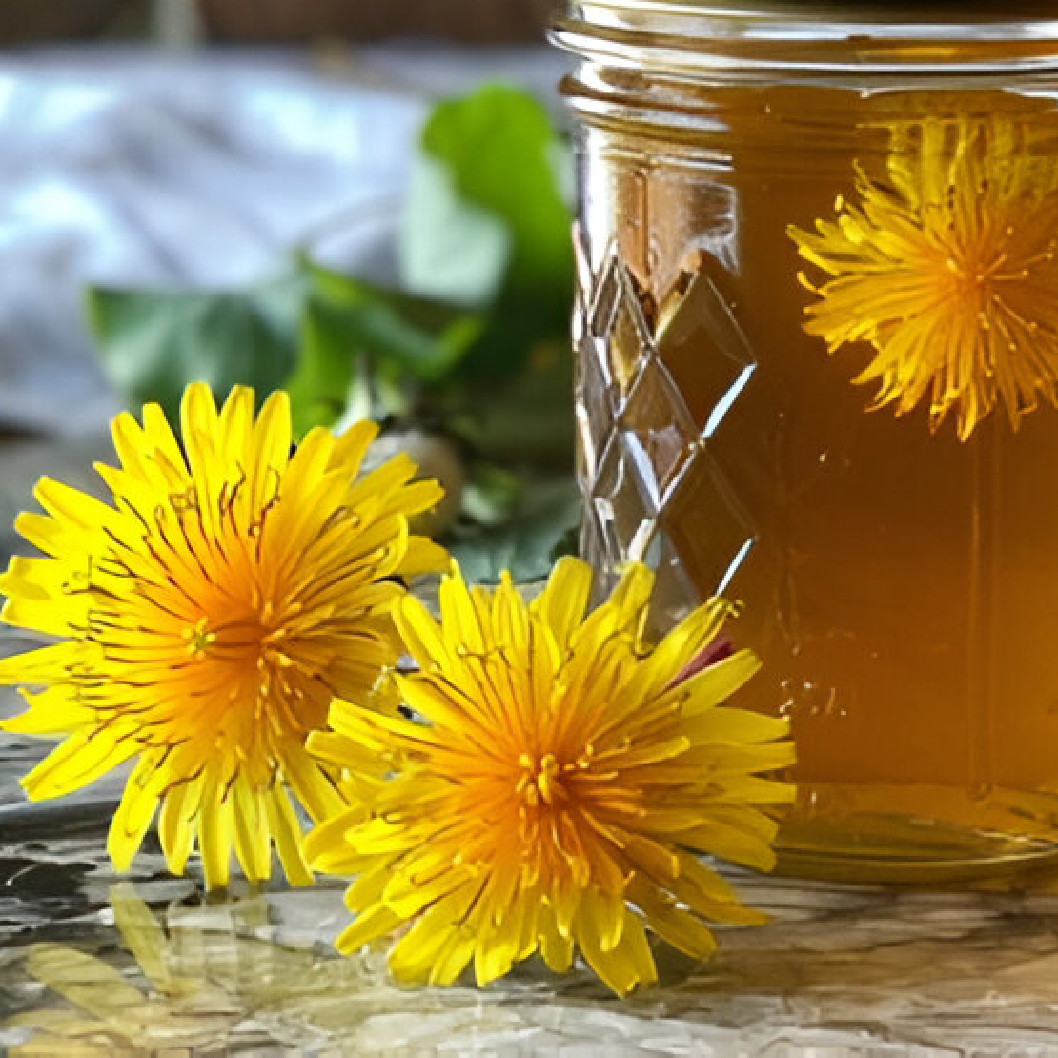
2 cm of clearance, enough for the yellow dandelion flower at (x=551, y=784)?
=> Nope
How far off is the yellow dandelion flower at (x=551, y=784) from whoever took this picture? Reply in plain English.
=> It's about 39.0 cm away.
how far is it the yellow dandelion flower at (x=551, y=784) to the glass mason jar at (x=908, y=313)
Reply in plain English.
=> It's about 6.4 cm.
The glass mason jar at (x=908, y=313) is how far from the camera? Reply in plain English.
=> Estimated at 41.1 cm.
